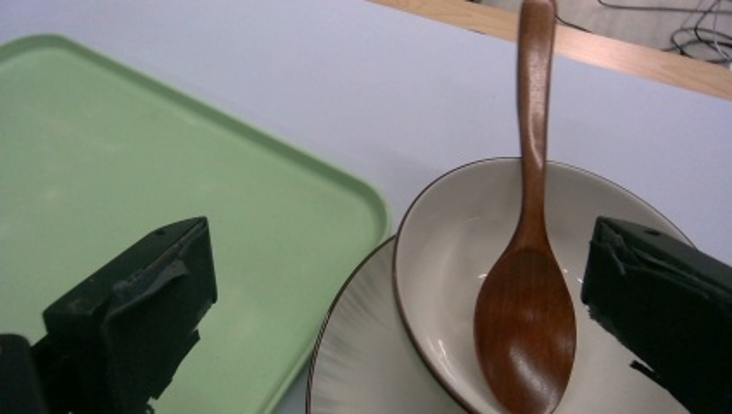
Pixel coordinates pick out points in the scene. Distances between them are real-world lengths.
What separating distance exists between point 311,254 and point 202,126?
0.463ft

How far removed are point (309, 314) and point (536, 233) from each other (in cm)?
11.7

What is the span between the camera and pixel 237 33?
362 millimetres

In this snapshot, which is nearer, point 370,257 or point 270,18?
point 370,257

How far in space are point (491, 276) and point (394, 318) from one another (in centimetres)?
5.4

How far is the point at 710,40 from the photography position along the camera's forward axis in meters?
1.530

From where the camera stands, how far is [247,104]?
11.82 inches

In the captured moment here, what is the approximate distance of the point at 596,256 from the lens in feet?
0.271

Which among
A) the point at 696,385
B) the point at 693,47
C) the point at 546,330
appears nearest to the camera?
the point at 696,385

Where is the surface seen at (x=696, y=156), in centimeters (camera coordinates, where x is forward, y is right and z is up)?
(26.9, 23.9, 3.6)

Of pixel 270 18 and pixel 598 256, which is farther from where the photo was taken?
pixel 270 18

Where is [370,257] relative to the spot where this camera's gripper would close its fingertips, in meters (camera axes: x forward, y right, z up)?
(0.071, -0.006, -0.018)

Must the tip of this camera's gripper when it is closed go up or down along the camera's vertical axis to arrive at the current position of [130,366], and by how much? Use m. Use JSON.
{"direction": "down", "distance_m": 0.019}

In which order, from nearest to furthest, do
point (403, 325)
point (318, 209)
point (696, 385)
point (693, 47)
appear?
point (696, 385), point (403, 325), point (318, 209), point (693, 47)

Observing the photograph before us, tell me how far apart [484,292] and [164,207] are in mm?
197

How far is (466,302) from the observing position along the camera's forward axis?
18.6cm

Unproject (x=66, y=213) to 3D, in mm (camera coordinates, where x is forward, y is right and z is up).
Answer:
(234, -188, -4)

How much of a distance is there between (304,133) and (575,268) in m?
0.197

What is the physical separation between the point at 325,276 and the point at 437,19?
333 mm

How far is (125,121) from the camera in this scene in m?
0.283

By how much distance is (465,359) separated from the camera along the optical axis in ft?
0.570

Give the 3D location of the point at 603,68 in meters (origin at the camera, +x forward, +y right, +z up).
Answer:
(0.330, 0.211, 0.123)

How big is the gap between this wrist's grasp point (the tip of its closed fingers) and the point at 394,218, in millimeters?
125

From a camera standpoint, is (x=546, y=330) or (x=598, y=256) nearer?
(x=598, y=256)

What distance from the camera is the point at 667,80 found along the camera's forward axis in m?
0.350

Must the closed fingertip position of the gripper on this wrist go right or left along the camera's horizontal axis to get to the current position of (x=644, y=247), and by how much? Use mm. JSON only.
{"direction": "right", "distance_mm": 47}

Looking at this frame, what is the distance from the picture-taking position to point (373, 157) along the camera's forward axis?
10.52 inches
